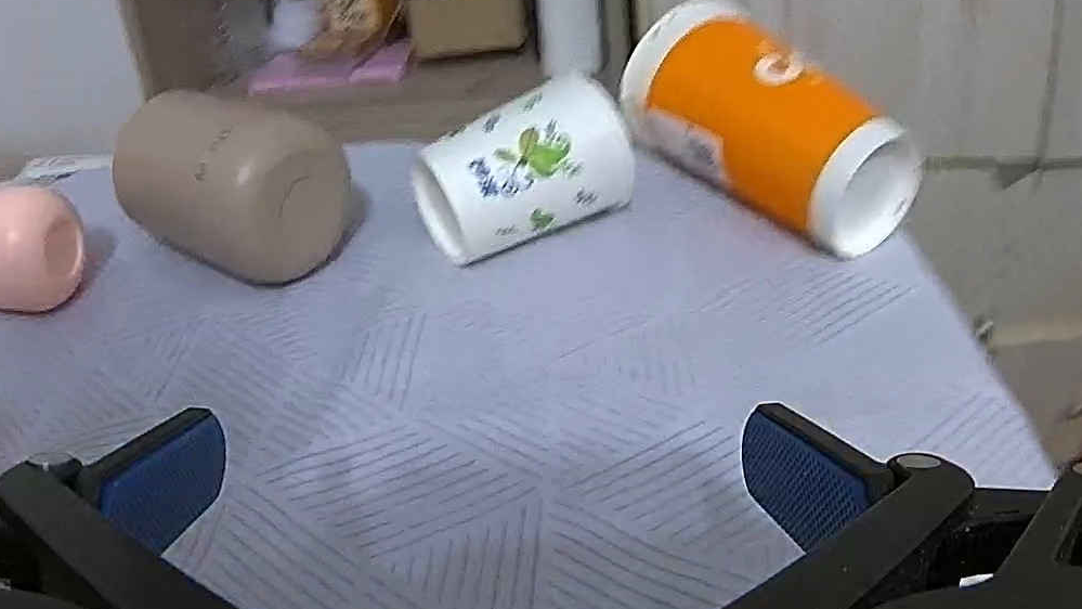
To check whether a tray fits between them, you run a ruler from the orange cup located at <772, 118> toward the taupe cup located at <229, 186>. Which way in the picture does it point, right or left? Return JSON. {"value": "left"}
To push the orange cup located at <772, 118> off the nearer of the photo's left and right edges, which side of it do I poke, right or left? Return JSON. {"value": "left"}
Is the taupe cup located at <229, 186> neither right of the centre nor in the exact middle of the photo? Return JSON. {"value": "yes"}
